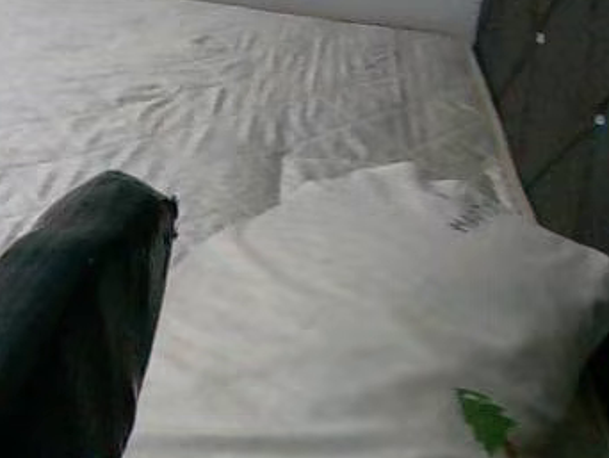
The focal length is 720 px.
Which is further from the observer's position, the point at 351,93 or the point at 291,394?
the point at 351,93

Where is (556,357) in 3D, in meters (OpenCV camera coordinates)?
(0.173, 0.087, 0.497)

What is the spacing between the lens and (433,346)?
455 mm

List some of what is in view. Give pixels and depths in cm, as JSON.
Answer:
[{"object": "pillow", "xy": [351, 421], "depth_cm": 40.3}]

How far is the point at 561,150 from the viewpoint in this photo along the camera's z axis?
30.84 inches

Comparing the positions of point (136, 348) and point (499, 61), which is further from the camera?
point (499, 61)

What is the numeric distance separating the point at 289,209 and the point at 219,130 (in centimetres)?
36.5

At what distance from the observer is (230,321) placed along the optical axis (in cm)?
46.5

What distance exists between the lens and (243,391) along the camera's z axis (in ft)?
1.368

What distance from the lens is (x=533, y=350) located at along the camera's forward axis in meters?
0.483

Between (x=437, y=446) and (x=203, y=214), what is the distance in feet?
1.519

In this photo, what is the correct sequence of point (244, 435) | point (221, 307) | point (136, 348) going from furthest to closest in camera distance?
point (221, 307), point (244, 435), point (136, 348)

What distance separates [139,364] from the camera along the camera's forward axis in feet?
0.309

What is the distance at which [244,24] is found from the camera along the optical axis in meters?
1.262

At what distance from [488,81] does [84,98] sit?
61.3 cm

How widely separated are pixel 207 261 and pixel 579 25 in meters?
0.500

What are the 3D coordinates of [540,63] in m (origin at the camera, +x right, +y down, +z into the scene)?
(0.297, -0.208, 0.892)

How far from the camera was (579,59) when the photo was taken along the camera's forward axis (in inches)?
29.79
